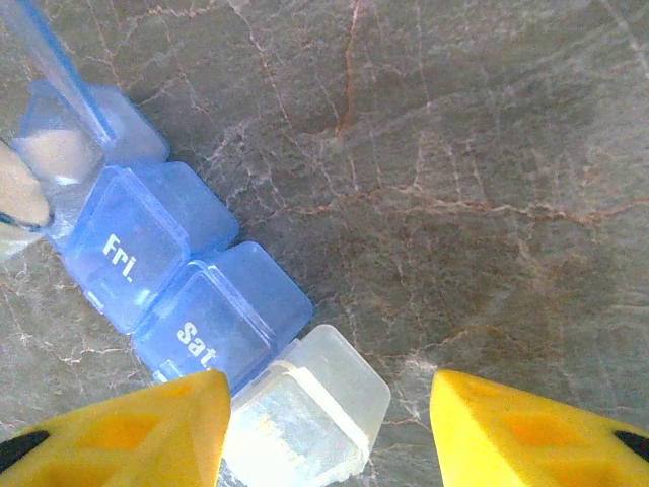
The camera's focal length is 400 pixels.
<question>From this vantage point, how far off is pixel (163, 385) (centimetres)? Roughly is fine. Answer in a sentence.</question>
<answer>In camera coordinates, pixel (163, 385) has a depth of 8 centimetres.</answer>
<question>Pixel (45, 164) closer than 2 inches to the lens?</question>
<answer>nope</answer>
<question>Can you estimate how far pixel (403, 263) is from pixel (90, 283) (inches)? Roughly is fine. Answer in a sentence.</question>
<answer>Pixel (90, 283) and pixel (403, 263) sit about 3 inches from each other.</answer>
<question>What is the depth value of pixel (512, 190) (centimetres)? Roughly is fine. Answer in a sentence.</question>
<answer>The camera is separated from pixel (512, 190) by 8 centimetres.</answer>
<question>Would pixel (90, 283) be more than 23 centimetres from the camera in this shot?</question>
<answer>nope</answer>
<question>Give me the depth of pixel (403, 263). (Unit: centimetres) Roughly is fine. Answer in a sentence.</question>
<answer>Along the camera's viewing axis, pixel (403, 263) is 9 centimetres out.</answer>
